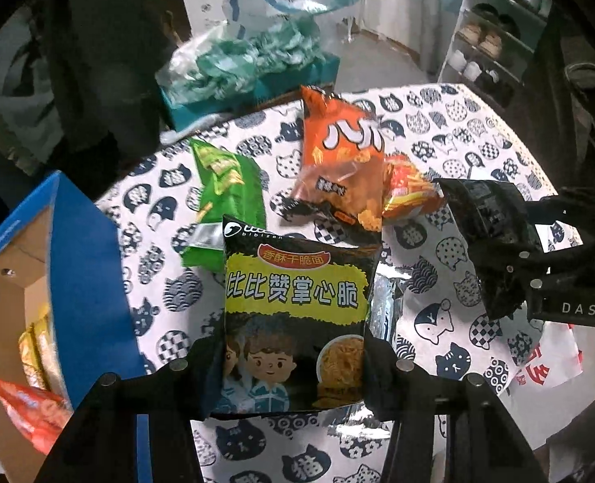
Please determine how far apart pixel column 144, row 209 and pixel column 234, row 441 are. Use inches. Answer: Roughly 9.6 inches.
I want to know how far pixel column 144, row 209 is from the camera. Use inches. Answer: Roughly 9.3 inches.
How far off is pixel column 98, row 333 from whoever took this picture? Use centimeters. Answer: Roughly 13.4 centimeters.
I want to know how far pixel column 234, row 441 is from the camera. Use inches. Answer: Roughly 5.7 inches.
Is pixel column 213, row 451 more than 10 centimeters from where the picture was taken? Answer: Yes.
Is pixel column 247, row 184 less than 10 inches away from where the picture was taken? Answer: Yes.
